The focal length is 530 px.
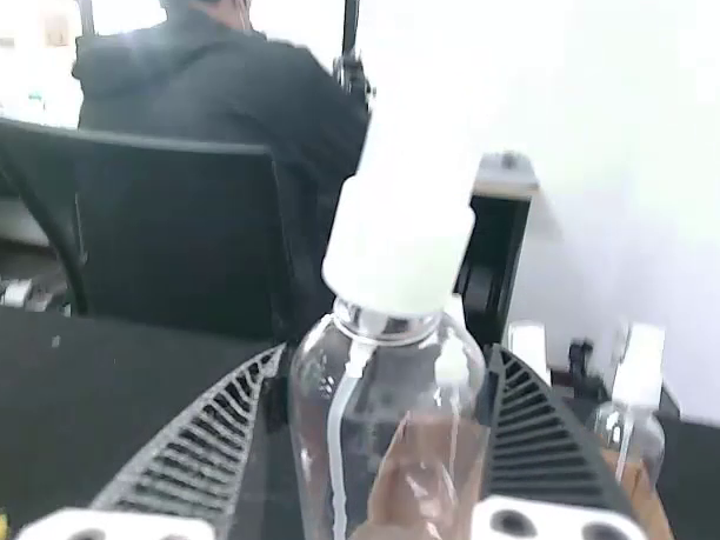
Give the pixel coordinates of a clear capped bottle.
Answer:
(387, 451)

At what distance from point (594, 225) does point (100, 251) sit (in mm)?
1342

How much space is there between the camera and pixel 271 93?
2.280ft

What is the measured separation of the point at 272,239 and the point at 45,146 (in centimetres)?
32.7

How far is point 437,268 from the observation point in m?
0.100

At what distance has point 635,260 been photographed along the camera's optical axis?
1.468 m

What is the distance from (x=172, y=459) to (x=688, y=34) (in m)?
1.526

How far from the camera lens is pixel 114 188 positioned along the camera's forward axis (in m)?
0.724

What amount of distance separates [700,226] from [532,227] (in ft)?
1.854

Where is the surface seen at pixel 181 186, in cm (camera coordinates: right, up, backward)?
(-23.7, 11.1, -70.8)

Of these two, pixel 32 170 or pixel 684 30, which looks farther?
pixel 684 30

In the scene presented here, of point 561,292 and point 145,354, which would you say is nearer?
point 145,354

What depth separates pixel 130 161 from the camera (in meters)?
0.695

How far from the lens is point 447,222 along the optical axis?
0.097m

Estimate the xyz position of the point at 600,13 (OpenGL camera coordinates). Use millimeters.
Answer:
(658, 702, -1475)

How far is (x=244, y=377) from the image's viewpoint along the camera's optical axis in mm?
113

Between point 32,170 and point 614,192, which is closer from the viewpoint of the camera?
point 32,170

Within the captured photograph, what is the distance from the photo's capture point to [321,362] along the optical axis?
0.368 ft
